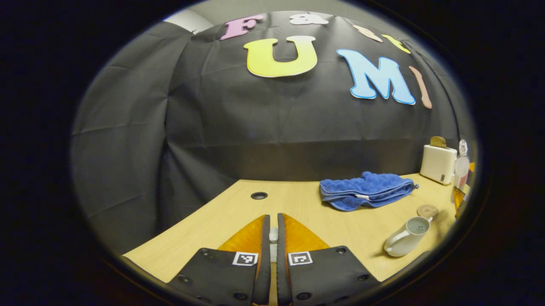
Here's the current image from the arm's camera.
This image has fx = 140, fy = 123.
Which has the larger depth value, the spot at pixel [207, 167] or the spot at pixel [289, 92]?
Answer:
It's the spot at pixel [207, 167].
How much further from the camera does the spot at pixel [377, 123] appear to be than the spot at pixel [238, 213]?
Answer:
Around 9.3 cm deeper.
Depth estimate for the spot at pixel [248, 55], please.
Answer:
I'd say 44.5 cm.
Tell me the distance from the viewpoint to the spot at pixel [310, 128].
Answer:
I'd estimate 49.2 cm.
